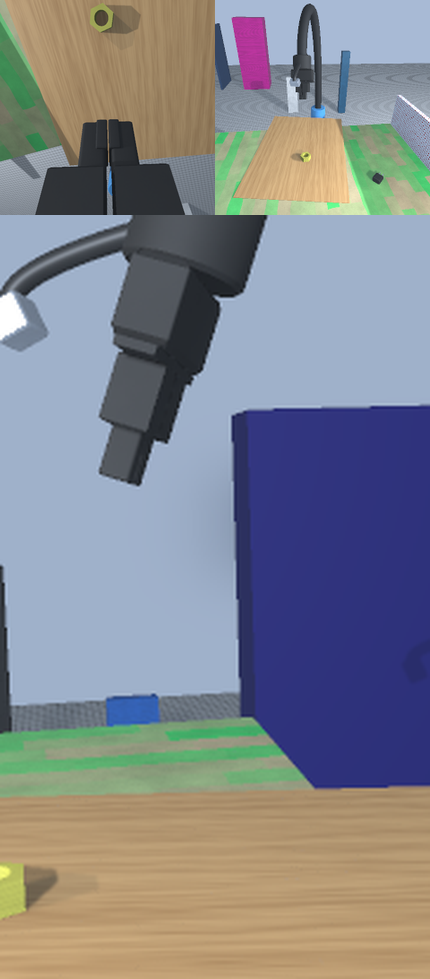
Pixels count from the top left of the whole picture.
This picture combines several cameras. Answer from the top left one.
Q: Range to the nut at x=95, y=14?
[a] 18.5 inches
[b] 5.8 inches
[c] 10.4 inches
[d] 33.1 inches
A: [c]
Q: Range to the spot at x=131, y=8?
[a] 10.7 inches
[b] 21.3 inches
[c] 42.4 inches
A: [a]
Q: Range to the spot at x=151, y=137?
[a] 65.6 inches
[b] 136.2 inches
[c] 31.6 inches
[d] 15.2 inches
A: [d]
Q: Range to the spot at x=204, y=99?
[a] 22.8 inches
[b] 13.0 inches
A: [b]
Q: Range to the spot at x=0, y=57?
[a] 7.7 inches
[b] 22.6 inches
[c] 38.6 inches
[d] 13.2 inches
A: [d]
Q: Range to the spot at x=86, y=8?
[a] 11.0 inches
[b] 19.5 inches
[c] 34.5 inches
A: [a]
